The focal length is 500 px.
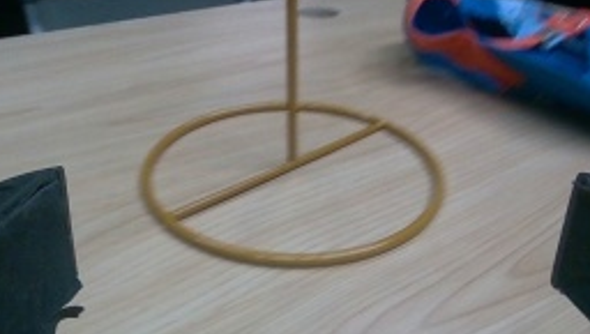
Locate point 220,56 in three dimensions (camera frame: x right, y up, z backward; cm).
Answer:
(-6.6, 9.7, -43.9)

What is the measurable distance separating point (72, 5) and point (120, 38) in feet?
4.349

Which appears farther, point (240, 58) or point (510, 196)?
point (240, 58)

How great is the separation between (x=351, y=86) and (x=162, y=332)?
0.835ft

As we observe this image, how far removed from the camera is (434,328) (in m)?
0.183

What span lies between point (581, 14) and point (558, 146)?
21.1cm

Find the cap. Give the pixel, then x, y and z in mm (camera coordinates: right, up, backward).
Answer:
[584,58], at (223, 84, -398)

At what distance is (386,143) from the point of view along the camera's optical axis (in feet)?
0.991

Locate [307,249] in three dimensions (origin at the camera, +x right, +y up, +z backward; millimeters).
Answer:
(5, -36, -217)

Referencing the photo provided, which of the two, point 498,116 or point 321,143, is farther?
point 498,116

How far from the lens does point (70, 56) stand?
44.0cm

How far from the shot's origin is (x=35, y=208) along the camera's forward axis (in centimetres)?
7.5

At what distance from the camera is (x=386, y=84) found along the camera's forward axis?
1.278ft

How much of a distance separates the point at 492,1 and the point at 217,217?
1.128 feet

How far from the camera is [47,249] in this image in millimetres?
78

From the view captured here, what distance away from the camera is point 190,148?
295mm

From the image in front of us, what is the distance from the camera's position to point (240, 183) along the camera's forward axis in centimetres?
25.7

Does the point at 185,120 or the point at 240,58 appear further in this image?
the point at 240,58
